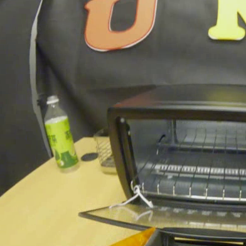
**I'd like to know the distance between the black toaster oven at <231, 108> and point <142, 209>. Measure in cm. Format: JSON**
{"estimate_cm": 21.9}

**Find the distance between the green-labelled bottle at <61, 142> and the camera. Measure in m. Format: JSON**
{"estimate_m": 0.459}

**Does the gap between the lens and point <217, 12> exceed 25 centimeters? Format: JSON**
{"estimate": true}

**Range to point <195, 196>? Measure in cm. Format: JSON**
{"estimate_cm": 25.4}

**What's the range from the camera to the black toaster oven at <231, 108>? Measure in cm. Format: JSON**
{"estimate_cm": 18.1}

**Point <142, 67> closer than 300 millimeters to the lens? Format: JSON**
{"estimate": false}

